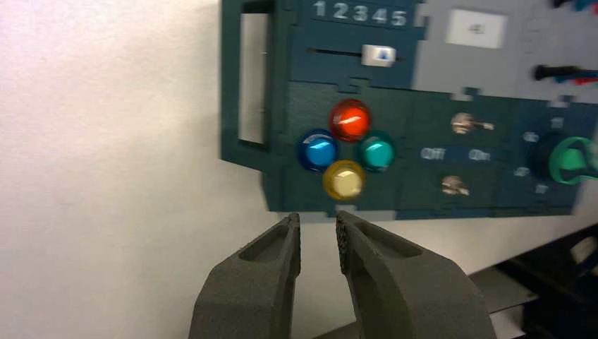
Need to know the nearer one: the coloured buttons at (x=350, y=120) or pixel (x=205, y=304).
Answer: pixel (x=205, y=304)
